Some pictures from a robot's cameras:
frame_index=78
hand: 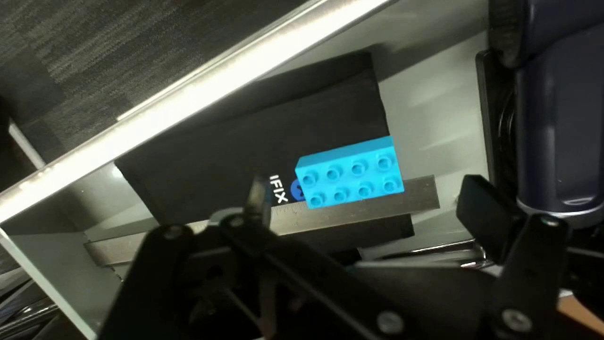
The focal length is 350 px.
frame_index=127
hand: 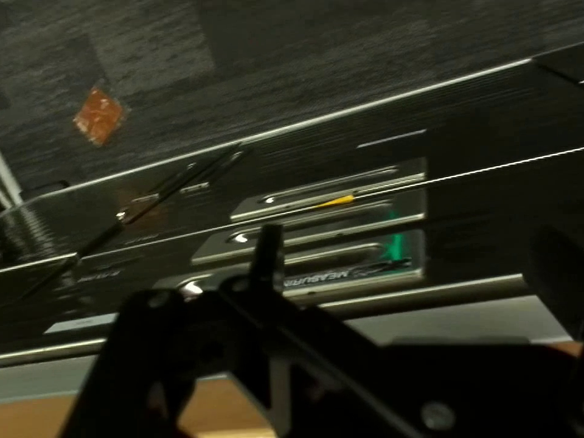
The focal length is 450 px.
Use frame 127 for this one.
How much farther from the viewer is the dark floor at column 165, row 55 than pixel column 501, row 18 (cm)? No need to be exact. About 25 cm.
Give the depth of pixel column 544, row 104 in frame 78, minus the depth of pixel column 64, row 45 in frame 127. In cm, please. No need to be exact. -106 cm.
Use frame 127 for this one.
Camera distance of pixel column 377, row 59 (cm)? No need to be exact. About 105 cm.
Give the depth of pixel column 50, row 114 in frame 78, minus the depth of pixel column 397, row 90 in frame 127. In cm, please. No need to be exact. 18 cm.
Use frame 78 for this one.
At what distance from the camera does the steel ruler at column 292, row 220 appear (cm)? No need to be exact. About 26 cm.
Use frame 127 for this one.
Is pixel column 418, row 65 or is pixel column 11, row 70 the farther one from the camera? Pixel column 11, row 70.
